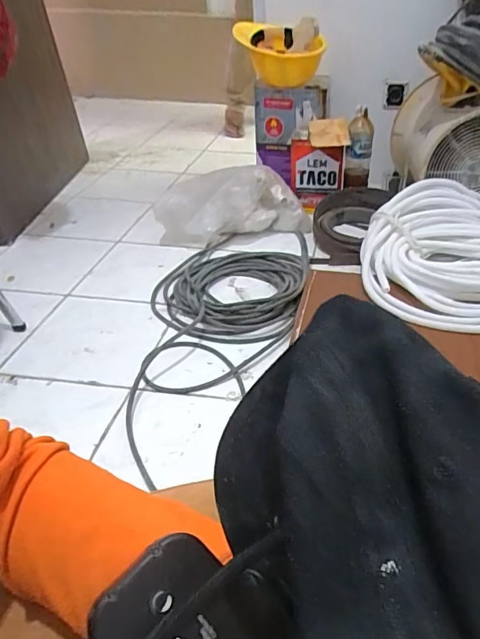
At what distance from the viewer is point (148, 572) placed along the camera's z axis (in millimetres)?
162

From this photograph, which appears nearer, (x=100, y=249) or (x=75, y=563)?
(x=75, y=563)

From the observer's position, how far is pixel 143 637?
0.15 meters

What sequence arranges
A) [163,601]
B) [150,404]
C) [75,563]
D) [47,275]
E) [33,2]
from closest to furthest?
[163,601]
[75,563]
[150,404]
[47,275]
[33,2]

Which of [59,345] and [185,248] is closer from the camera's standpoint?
[59,345]

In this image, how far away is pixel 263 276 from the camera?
51.90 inches

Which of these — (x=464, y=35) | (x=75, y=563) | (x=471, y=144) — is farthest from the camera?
(x=471, y=144)

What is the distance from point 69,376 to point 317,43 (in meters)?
1.21

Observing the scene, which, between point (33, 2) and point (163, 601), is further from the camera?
point (33, 2)

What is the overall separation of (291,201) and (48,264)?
0.76 meters

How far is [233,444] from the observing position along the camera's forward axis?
0.18 m

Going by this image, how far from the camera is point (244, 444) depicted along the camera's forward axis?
0.596 feet

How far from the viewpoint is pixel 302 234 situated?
5.338 ft

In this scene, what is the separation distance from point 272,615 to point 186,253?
134.9cm

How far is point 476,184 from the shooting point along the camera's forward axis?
4.237 feet

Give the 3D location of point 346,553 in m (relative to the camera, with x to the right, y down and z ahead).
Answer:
(0.028, 0.062, 0.110)

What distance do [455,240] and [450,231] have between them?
0.092 ft

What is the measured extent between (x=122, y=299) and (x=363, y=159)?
90.5 cm

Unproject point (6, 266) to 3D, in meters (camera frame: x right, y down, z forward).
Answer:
(-0.685, -0.138, 1.536)

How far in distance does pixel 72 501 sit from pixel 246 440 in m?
0.17

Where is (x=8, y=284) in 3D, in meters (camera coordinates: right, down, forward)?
(-0.616, -0.077, 1.381)

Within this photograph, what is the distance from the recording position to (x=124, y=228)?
162.6cm

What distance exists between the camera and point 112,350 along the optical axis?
43.89 inches
